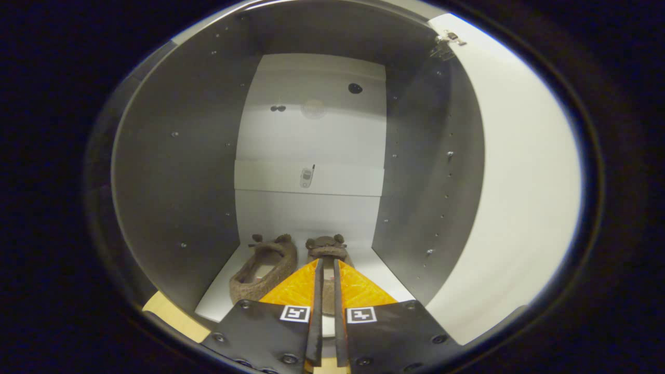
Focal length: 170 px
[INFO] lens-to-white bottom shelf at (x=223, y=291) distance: 17.2 centimetres.
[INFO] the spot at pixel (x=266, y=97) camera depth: 31.3 centimetres.
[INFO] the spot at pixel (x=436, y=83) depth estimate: 17.2 centimetres.
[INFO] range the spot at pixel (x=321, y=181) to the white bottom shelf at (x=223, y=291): 31.0 centimetres.
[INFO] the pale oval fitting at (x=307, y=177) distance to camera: 36.0 centimetres.
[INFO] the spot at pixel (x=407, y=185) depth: 28.5 centimetres.
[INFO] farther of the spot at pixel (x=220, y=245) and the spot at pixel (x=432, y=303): The spot at pixel (x=220, y=245).
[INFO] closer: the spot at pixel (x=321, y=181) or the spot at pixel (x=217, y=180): The spot at pixel (x=217, y=180).
